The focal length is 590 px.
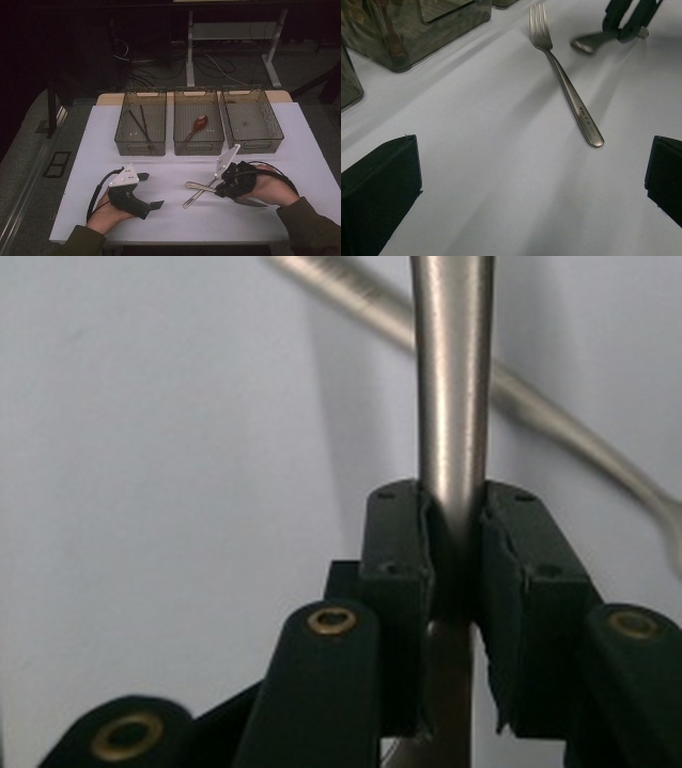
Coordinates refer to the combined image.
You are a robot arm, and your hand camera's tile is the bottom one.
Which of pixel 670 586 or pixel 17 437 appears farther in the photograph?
pixel 17 437

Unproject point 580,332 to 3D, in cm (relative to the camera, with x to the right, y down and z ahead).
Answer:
(6.3, -4.7, 14.8)

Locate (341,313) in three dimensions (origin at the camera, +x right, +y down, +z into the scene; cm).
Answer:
(0.0, -5.3, 15.4)

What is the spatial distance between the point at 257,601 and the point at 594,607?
0.312 feet

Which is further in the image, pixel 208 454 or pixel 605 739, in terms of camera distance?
pixel 208 454

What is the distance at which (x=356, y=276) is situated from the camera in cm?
15.3

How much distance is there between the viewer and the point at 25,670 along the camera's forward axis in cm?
15.3

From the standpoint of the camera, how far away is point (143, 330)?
16.0cm

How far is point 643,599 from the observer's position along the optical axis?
0.138m

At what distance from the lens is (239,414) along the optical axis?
0.155m

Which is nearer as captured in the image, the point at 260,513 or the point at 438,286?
the point at 438,286

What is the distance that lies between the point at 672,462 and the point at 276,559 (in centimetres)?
10.3

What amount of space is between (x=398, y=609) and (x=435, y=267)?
0.048 metres

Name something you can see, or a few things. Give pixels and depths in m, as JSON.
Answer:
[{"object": "silver metal utensil handle", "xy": [451, 338], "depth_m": 0.084}]

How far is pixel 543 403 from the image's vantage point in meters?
0.146

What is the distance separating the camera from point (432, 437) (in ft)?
0.295

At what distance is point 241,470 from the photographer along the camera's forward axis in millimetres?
153

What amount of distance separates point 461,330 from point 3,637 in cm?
13.6
